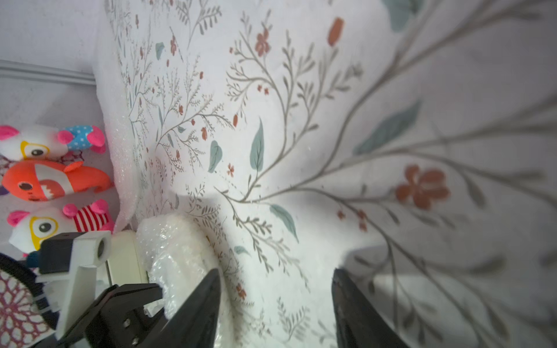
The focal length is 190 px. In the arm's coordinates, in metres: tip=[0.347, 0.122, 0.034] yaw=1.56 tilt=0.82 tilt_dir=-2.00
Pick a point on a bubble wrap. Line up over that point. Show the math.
Bubble wrap: pixel (177, 255)
Where the gripper would land: (309, 258)
Error right in the image ≈ -0.114 m
Error up in the image ≈ -0.032 m
Image right, in the arm's axes = (cos(yaw), sin(yaw)) = (cos(1.56), sin(1.56)) = (0.011, 1.000)
Image up, in the arm's axes = (-sin(yaw), cos(yaw)) = (-1.000, 0.011)
Move = error right · image right + error up · image up = -0.114 · (0.011, 1.000) + (-0.032) · (-1.000, 0.011) = (0.031, -0.114) m
Goal = tip + move = (0.347, 0.122) + (0.031, -0.114) = (0.378, 0.008) m
Distance to move = √(0.031² + (-0.114)²) = 0.118 m
Lined up before moving (within 0.02 m)? 0.118 ≥ 0.02, so no
